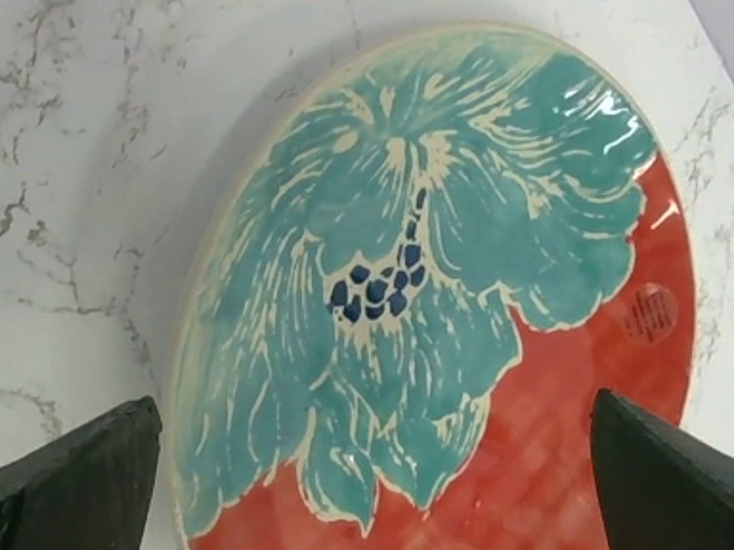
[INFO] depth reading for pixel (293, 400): 207 millimetres.
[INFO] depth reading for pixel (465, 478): 252 millimetres.
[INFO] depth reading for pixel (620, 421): 130 millimetres.
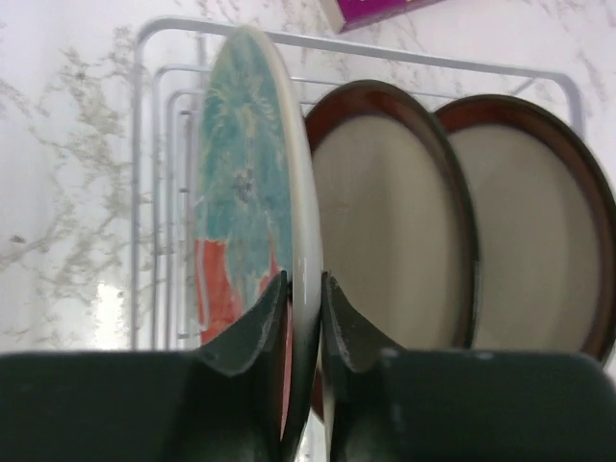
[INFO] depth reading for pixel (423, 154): 171 millimetres.
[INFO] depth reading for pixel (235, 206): 233 millimetres.
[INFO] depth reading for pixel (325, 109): 235 millimetres.
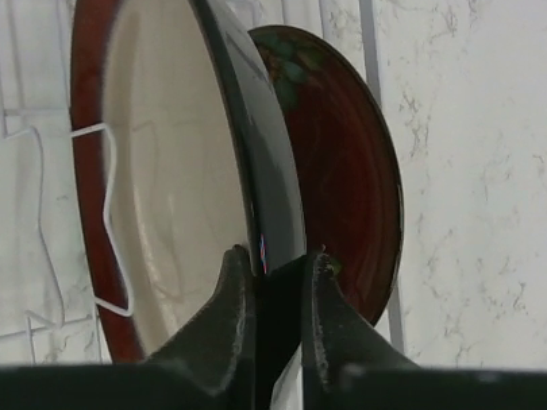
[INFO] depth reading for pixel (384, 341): 86 millimetres.
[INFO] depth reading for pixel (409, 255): 392 millimetres.
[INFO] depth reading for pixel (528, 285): 447 millimetres.
